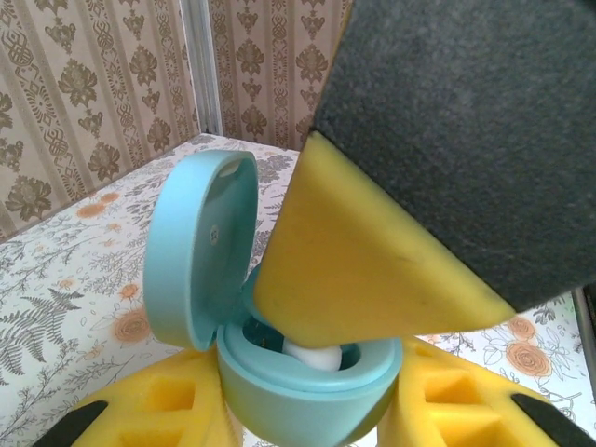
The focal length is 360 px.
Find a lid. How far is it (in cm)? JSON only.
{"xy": [208, 279], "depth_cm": 8.6}
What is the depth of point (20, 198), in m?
0.539
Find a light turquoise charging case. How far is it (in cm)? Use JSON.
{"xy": [292, 404], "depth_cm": 6.0}
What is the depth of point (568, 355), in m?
0.356
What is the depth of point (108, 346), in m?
0.360
